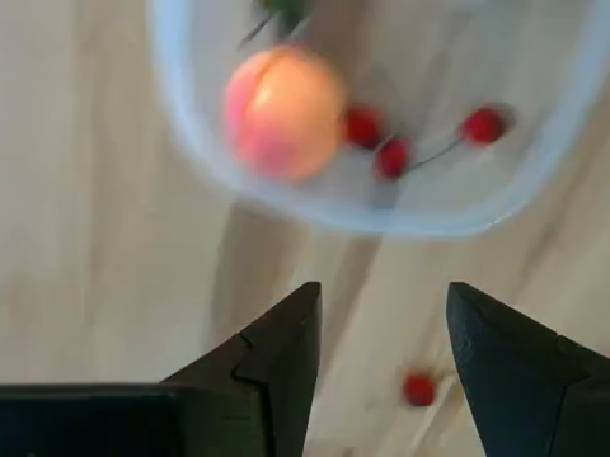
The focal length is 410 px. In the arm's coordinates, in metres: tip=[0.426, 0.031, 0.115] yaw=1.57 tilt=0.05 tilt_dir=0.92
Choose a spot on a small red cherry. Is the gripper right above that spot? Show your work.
Small red cherry: at (393, 154)
Going straight down, the gripper lands at: (365, 184)
Offset right in the picture ≈ 0.014 m
Offset up in the picture ≈ 0.017 m
Picture right, in the arm's axes = (cos(yaw), sin(yaw)) = (cos(1.57), sin(1.57)) = (0.001, 1.000)
Picture up, in the arm's axes = (-sin(yaw), cos(yaw)) = (-1.000, 0.001)
Move = offset right × picture right + offset up × picture up = 0.014 × (0.001, 1.000) + 0.017 × (-1.000, 0.001) = (-0.017, 0.014) m
New position = tip + move = (0.426, 0.031) + (-0.017, 0.014) = (0.409, 0.045) m
Length of the move = √((-0.017)² + 0.014²) = 0.022 m
Lined up (within 0.02 m)? 0.022 ≥ 0.02, so no
